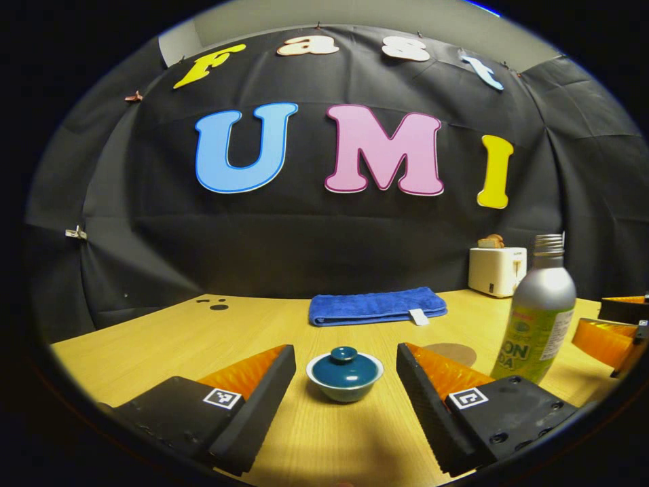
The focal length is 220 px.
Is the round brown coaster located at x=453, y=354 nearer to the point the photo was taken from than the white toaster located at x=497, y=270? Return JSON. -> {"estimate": true}
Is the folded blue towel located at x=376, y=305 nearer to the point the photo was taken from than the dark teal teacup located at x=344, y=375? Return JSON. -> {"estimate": false}
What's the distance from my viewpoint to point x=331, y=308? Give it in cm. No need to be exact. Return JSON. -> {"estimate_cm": 50}
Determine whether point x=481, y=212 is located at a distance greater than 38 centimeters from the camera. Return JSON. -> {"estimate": true}
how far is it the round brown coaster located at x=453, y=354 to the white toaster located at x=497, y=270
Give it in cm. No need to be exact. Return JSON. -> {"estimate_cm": 41}
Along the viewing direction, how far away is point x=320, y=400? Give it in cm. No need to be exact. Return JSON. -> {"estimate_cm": 19}
